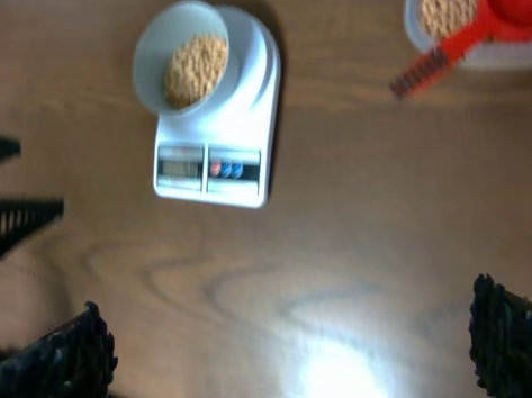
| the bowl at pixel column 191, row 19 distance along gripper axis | 35 centimeters |
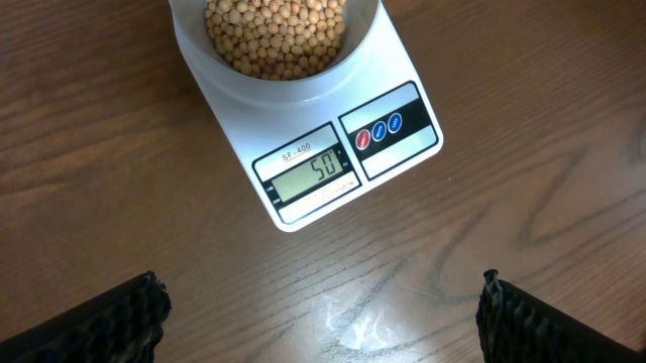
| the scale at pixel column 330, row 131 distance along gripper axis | 17 centimeters |
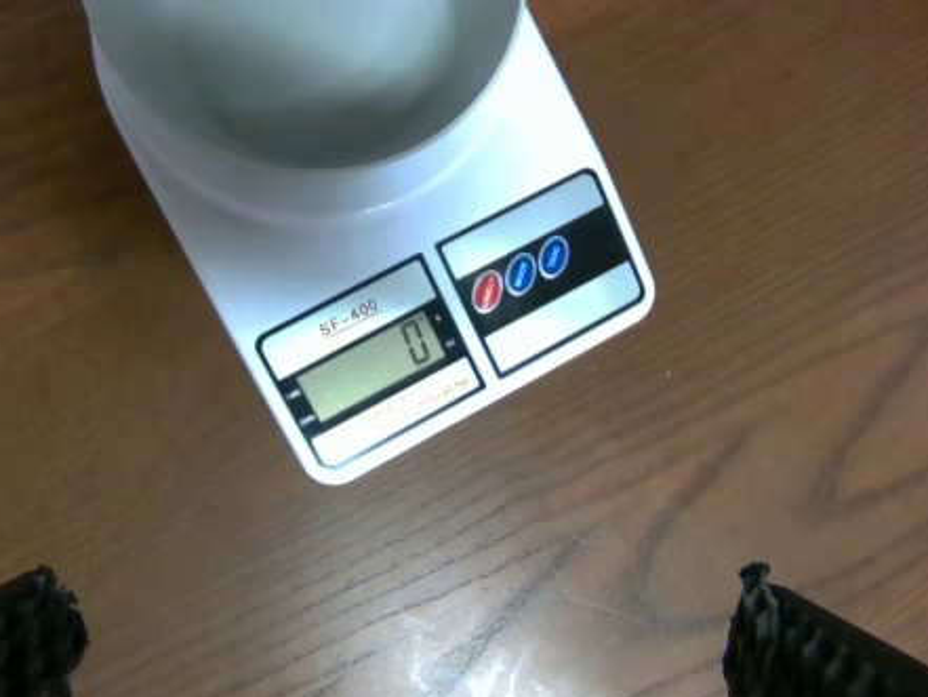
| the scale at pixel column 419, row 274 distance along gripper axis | 17 centimeters |
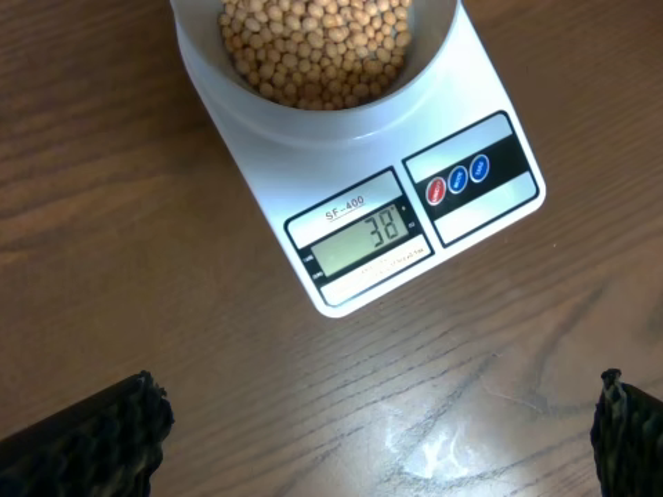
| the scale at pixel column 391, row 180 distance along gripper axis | 17 centimeters |
